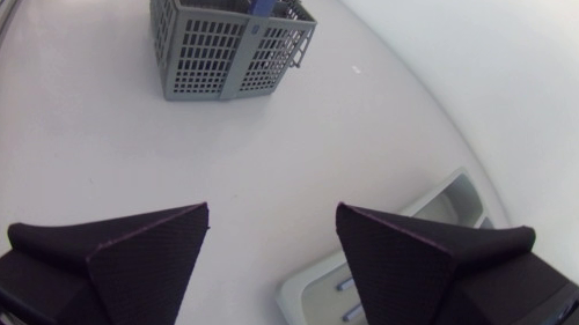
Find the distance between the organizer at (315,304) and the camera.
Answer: approximately 21.6 cm
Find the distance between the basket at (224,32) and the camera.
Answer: approximately 22.0 cm
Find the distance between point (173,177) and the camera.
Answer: approximately 22.4 cm
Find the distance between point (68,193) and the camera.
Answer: approximately 16.7 cm
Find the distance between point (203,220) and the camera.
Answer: approximately 10.8 cm
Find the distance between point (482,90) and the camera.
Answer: approximately 51.7 cm
